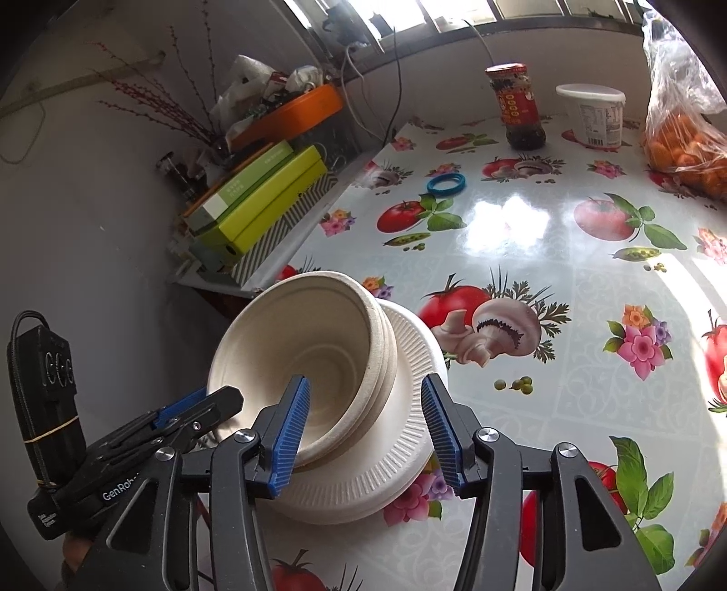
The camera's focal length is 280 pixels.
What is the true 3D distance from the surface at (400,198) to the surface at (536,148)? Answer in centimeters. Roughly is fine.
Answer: Approximately 24cm.
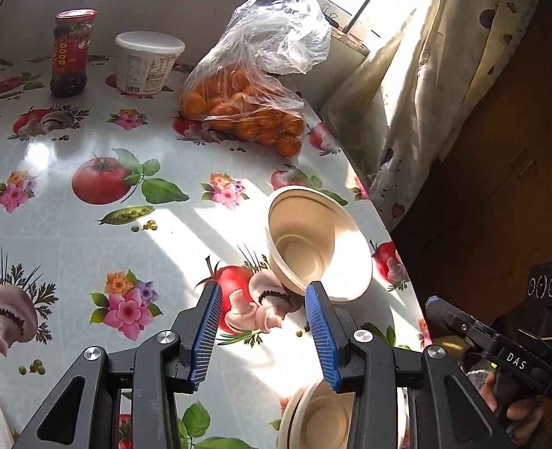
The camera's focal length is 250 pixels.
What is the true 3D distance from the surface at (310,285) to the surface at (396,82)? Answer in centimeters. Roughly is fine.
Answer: Approximately 58cm.
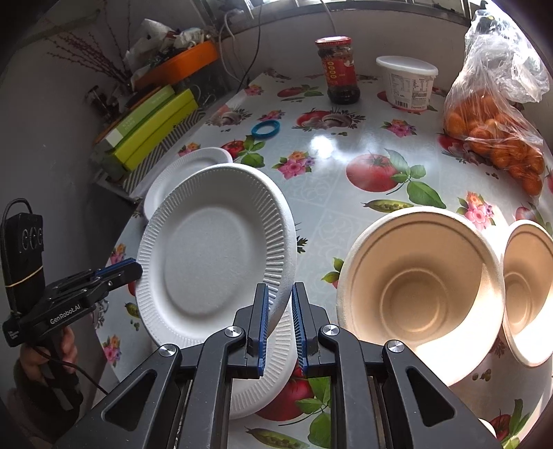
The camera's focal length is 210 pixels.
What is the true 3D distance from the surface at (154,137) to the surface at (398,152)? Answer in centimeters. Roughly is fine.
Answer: Approximately 53cm.
